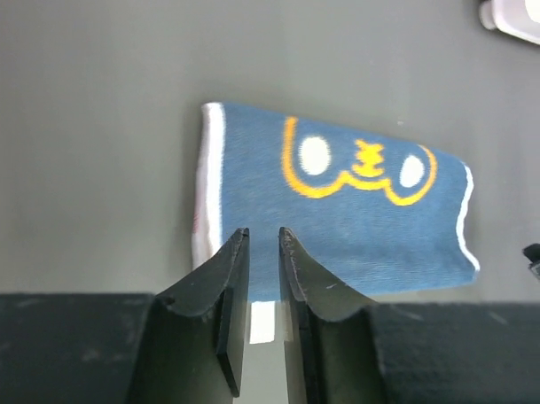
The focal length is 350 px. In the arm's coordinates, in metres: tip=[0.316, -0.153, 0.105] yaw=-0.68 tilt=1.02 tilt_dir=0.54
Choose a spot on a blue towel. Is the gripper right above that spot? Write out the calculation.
Blue towel: at (373, 204)
Where the gripper would land: (207, 229)
Offset right in the image ≈ 0.136 m
Offset up in the image ≈ 0.016 m
Image right, in the arm's axes = (cos(yaw), sin(yaw)) = (cos(-0.68), sin(-0.68)) = (0.778, -0.629)
Image up, in the arm's axes = (-sin(yaw), cos(yaw)) = (0.629, 0.778)
Move = offset right · image right + offset up · image up = 0.136 · (0.778, -0.629) + 0.016 · (0.629, 0.778) = (0.116, -0.073) m
New position = tip + move = (0.316, -0.153) + (0.116, -0.073) = (0.432, -0.226) m
Distance to move = √(0.116² + (-0.073)²) = 0.137 m
Lined up (within 0.02 m)? 0.137 ≥ 0.02, so no
